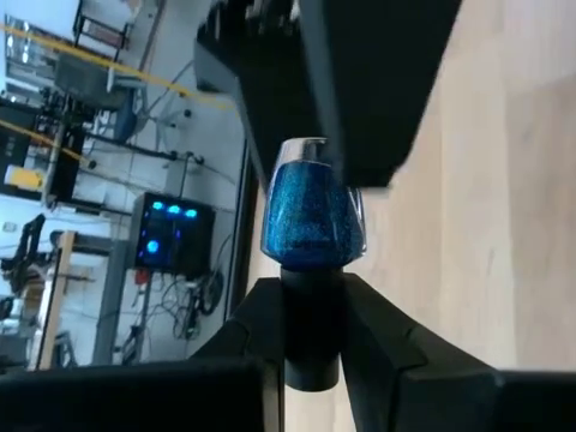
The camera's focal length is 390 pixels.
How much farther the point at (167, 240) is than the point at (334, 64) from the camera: 2.43 metres.
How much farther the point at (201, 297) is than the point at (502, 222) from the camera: 2.28 metres.
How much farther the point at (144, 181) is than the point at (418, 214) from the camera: 3.13 metres.
